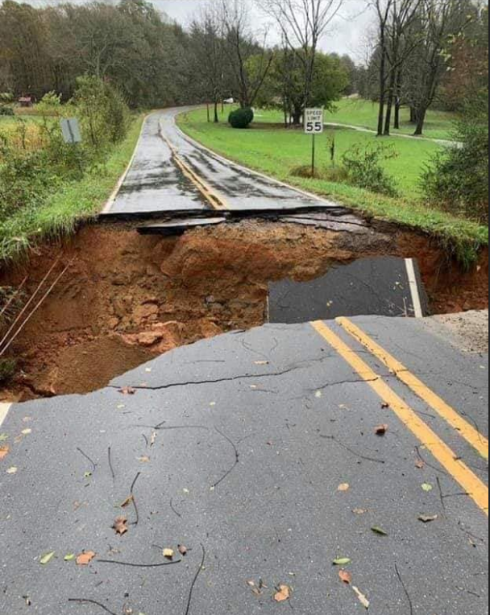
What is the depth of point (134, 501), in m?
2.52
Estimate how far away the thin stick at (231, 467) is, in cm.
278.9
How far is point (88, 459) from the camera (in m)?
2.87
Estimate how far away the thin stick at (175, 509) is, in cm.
242.6
